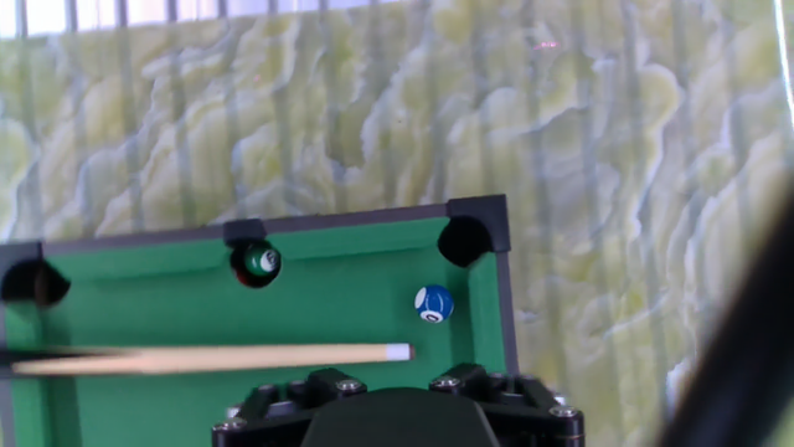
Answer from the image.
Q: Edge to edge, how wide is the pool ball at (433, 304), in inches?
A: About 1.0 in.
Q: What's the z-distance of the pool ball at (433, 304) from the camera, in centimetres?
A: About 36.9 cm.
